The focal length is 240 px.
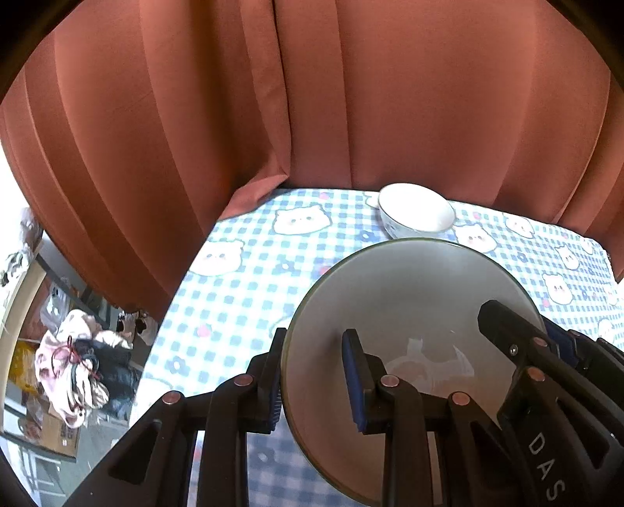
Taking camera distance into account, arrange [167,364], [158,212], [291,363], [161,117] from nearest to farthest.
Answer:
[291,363] → [167,364] → [161,117] → [158,212]

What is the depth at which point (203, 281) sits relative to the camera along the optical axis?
1.137 feet

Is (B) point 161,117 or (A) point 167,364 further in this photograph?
(B) point 161,117

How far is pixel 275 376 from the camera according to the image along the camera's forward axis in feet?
0.265

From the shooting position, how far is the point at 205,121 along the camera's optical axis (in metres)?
0.356

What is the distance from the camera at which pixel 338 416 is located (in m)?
0.100

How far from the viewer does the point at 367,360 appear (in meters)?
0.091

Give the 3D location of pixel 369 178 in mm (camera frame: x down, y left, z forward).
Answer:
(-190, -113, 453)

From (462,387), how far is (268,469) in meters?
0.209

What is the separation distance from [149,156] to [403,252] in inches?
19.71

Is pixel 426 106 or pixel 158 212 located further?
pixel 158 212

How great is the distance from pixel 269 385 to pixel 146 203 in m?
0.573

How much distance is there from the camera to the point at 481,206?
1.458ft

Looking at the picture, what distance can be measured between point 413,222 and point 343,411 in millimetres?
350

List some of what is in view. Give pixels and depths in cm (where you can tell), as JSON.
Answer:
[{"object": "floor", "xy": [97, 436]}, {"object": "white bowl", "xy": [417, 210], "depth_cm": 37.3}]

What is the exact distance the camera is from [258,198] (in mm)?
430

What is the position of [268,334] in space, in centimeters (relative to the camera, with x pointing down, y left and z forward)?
(7.8, 5.8, 28.9)

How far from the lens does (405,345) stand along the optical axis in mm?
131
